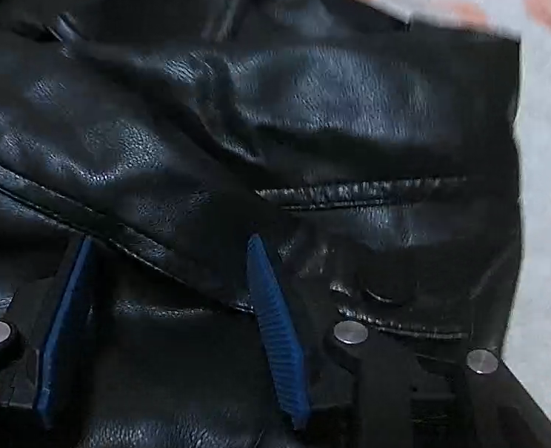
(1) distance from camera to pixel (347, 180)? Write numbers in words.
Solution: one hundred thirty-four millimetres
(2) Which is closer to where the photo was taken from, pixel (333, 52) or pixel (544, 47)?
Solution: pixel (333, 52)
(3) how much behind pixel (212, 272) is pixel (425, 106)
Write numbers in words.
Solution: twenty-two millimetres
